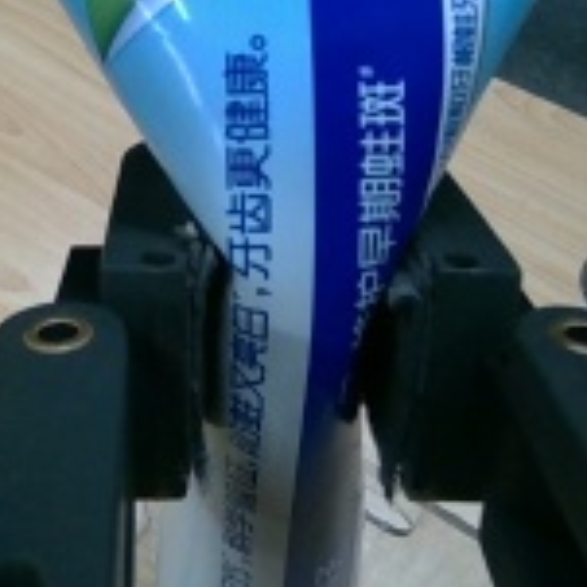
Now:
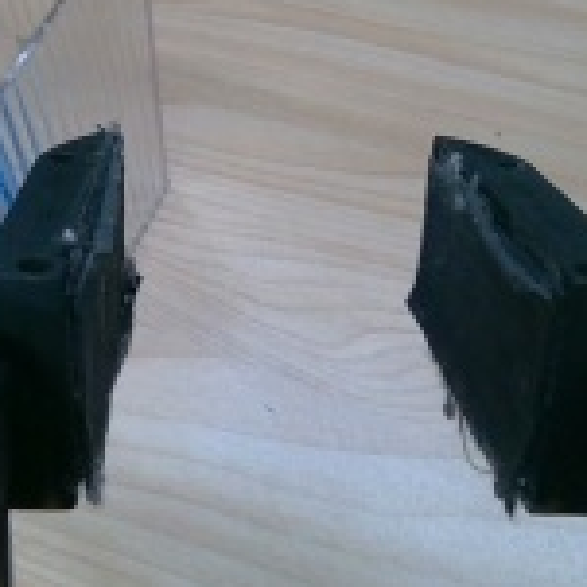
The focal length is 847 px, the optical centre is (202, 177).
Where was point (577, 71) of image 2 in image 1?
out of view
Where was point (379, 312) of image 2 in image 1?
out of view
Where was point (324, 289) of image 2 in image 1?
out of view
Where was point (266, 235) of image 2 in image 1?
out of view
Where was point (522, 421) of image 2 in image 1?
on the gripper
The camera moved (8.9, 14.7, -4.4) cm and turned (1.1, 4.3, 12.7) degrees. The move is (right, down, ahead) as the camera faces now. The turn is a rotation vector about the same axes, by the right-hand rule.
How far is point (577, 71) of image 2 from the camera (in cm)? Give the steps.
Same point in image 1: out of view, so can't triangulate
Depth ≈ 31.8 cm
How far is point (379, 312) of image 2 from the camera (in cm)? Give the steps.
Same point in image 1: out of view, so can't triangulate
Depth ≈ 25.8 cm
